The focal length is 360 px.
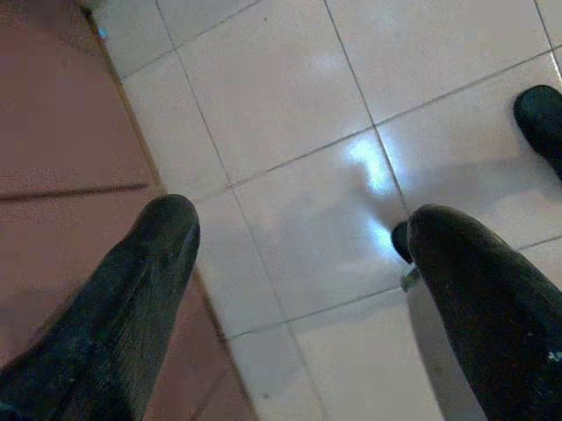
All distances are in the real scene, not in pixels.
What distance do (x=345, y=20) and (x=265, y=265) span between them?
46.9 centimetres

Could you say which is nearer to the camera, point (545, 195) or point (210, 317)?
point (545, 195)

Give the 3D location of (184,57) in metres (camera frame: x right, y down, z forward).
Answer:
(-0.192, -0.301, 0.691)

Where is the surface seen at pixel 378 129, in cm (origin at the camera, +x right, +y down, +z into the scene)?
(16.6, -14.3, 62.0)

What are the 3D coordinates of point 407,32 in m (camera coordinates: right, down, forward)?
(0.208, -0.299, 0.590)

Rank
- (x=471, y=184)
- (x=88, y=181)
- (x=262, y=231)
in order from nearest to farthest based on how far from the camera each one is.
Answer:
(x=88, y=181) → (x=471, y=184) → (x=262, y=231)

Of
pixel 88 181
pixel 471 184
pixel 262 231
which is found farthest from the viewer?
pixel 262 231

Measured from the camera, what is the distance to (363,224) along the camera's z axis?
64.6 centimetres

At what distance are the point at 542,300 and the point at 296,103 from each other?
627 millimetres

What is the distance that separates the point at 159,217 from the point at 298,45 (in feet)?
2.054

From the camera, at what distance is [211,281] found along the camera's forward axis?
2.412ft

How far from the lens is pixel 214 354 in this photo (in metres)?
0.678

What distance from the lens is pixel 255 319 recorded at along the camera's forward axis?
719mm

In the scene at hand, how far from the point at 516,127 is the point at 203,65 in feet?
1.856

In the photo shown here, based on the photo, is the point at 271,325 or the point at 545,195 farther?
the point at 271,325

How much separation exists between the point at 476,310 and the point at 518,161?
2.040 ft

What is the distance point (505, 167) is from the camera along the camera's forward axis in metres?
0.584

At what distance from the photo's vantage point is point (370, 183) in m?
0.635

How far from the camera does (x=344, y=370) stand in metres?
0.686

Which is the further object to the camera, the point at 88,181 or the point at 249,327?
the point at 249,327

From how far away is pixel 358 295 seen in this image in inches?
26.11

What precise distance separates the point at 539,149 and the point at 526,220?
4.59 inches

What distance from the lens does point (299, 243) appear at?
68.0 cm
